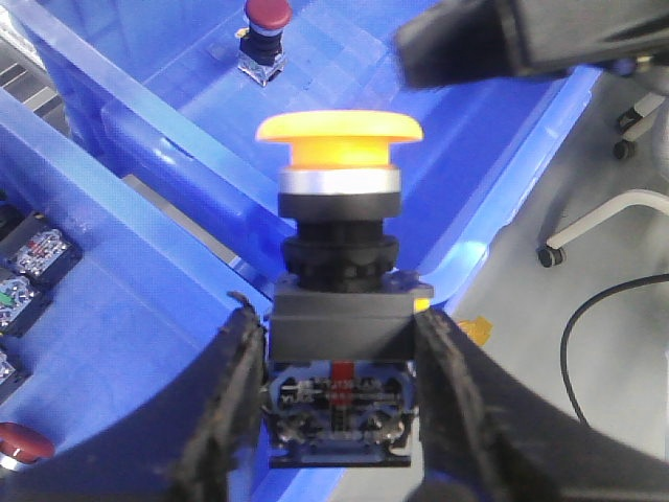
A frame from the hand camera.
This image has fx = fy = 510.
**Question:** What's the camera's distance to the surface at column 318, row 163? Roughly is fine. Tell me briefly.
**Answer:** 118 mm or so.

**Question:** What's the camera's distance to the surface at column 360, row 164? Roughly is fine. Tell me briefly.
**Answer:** 117 mm or so.

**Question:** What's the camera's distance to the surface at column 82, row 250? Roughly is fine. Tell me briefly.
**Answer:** 384 mm or so.

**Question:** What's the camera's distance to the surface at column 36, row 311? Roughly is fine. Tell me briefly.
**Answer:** 358 mm or so.

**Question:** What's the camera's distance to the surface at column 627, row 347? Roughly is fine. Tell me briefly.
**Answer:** 1235 mm or so.

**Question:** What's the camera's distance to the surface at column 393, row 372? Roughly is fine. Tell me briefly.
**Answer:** 125 mm or so.

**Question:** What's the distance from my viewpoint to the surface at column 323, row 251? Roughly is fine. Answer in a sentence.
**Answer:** I'd say 121 mm.

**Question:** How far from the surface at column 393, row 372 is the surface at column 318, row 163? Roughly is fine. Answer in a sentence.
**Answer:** That's roughly 54 mm.

